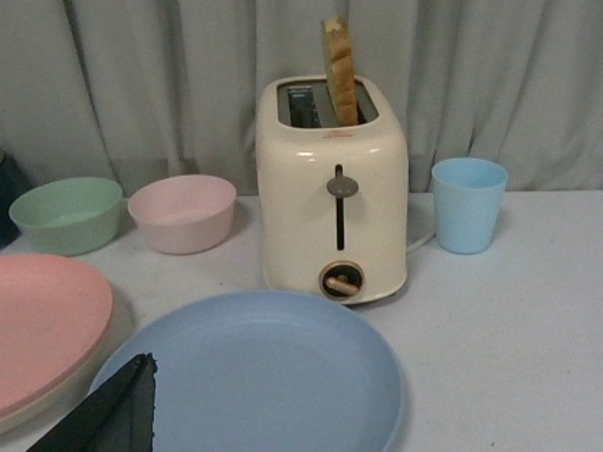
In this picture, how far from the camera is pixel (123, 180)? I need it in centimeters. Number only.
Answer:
73.3
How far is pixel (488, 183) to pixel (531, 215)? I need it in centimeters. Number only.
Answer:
10.3
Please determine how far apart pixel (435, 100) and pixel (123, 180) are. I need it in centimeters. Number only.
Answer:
39.6
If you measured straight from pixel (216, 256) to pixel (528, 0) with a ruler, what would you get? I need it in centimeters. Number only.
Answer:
41.4
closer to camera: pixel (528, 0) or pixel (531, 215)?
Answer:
pixel (528, 0)
